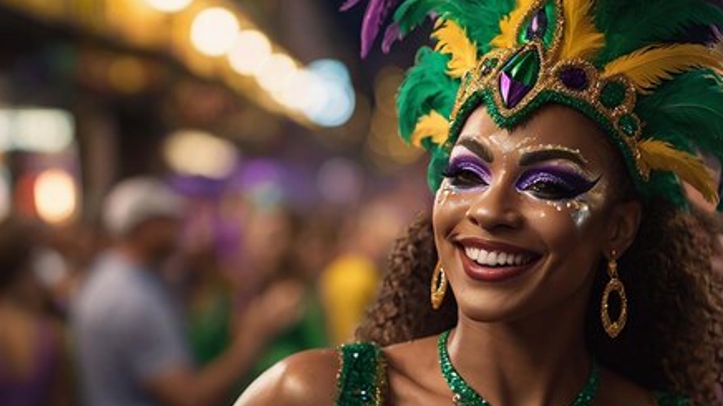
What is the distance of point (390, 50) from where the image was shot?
347 cm

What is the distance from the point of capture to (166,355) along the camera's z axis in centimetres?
682

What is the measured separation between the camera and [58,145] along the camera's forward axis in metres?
19.2

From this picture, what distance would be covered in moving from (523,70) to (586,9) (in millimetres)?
177

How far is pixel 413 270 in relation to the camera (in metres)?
3.57

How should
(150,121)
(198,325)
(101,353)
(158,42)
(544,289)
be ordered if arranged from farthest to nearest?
1. (150,121)
2. (158,42)
3. (198,325)
4. (101,353)
5. (544,289)

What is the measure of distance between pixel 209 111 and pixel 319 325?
63.5ft

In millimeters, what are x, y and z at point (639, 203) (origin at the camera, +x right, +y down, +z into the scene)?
(558, 0, 3261)

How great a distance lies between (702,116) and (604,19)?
0.89 ft

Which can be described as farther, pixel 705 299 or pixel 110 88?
pixel 110 88

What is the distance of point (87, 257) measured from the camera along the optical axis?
12.0m

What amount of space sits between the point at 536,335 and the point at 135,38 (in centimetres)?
1473

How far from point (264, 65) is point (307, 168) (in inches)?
1744

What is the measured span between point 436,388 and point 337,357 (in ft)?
0.68

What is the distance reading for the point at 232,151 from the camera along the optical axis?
43012mm

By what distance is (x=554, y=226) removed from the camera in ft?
10.00

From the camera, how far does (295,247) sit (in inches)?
396

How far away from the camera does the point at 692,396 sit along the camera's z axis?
11.4 feet

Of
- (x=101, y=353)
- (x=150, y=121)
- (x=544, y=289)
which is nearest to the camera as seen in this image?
(x=544, y=289)

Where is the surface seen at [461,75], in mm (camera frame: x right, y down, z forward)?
(201, -256, 3266)

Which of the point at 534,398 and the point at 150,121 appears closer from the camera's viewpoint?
the point at 534,398

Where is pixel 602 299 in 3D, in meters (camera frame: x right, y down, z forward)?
(0.48, 0.19, 3.23)

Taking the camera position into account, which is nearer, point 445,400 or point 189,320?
point 445,400
